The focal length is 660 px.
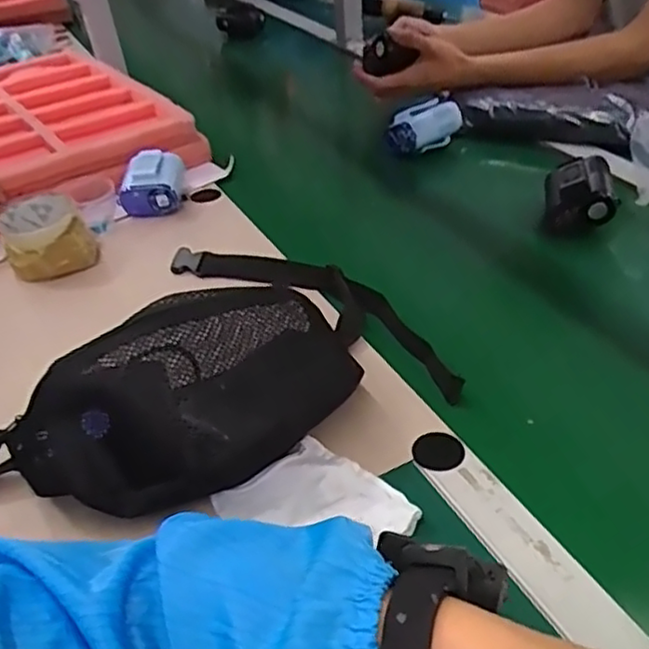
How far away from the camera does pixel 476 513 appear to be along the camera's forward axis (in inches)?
16.90

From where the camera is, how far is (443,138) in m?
0.930

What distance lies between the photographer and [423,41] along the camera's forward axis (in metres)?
0.989

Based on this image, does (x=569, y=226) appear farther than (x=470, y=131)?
No

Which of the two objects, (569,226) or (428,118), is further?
(428,118)

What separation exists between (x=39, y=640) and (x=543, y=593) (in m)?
0.281

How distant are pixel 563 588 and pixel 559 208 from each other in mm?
462

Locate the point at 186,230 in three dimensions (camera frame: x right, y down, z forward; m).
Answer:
(-0.160, -0.105, 0.798)

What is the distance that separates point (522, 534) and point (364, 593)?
6.57 inches

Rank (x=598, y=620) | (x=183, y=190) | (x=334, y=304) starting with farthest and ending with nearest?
(x=183, y=190) → (x=334, y=304) → (x=598, y=620)

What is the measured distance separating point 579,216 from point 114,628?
62.4 cm

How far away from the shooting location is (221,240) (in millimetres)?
744

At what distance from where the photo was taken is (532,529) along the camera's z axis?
16.21 inches

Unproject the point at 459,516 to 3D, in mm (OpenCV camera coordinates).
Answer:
(92, 131, 431)

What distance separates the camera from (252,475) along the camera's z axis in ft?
1.496

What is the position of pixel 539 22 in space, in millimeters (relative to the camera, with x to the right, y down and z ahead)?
(381, -521, 1248)

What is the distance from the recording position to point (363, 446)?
1.660 feet

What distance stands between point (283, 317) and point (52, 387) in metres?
0.174

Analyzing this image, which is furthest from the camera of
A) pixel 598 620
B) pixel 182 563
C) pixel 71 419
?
pixel 71 419

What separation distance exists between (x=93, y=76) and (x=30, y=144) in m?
0.250

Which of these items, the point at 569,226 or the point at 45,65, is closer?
the point at 569,226

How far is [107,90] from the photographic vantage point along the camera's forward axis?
1068 millimetres

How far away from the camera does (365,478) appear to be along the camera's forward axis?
458 millimetres
